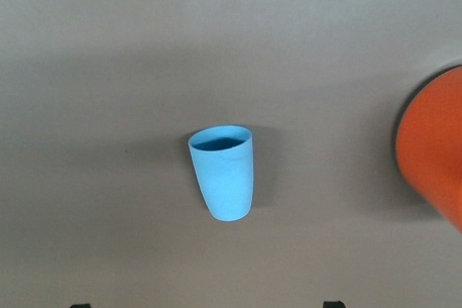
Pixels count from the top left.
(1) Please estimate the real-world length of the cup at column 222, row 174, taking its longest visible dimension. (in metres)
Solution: 0.121 metres.
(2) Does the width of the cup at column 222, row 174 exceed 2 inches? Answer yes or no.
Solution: Yes.
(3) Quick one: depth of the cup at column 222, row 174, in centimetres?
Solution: 45.7 centimetres.
